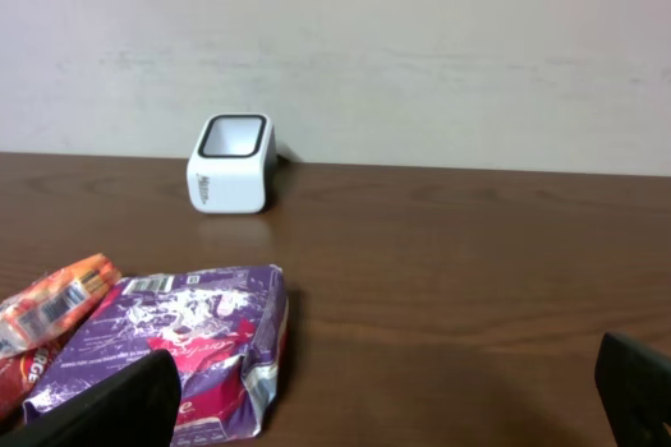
Input: The small orange packet at (x=38, y=313) closer than 60 centimeters to the fingertips?
Output: Yes
